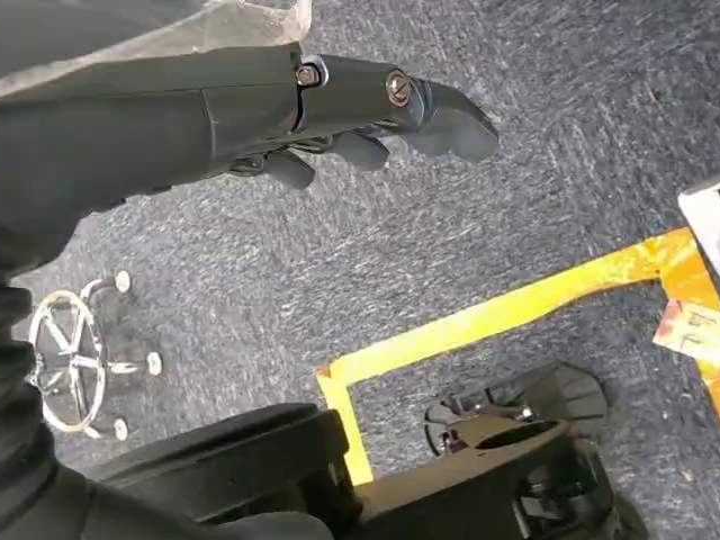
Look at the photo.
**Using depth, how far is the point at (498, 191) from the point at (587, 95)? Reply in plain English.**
The Euclidean distance from the point at (498, 191) to the point at (587, 95) measures 6.0 inches.

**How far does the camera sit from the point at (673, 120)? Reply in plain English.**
The depth of the point at (673, 120) is 20.8 inches.

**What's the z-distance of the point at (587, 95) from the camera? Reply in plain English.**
Seen from the camera, the point at (587, 95) lies at a depth of 22.6 inches.

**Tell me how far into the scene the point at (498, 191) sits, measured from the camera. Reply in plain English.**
Looking through the camera, the point at (498, 191) is about 24.7 inches away.

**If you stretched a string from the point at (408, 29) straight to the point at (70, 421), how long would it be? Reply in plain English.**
distance from the point at (408, 29) to the point at (70, 421) is roughly 43.3 inches

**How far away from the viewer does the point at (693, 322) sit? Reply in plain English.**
From the viewpoint of this photo, the point at (693, 322) is 20.1 inches away.

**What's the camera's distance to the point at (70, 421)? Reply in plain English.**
Looking through the camera, the point at (70, 421) is about 43.6 inches away.

